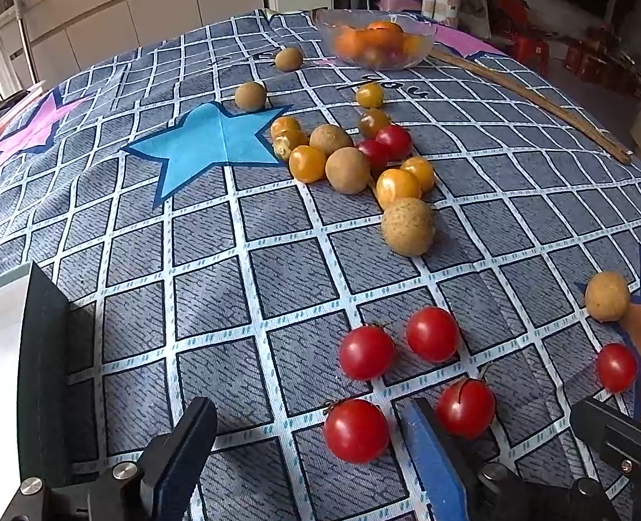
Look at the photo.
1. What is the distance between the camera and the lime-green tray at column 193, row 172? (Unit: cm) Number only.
No lime-green tray in this image.
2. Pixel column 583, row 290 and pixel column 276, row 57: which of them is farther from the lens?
pixel column 276, row 57
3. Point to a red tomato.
column 356, row 429
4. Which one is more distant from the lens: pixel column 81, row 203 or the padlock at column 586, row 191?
Not in this picture.
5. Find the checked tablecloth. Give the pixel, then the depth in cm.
column 249, row 266, 15.7 centimeters
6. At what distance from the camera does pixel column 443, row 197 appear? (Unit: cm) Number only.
18.7
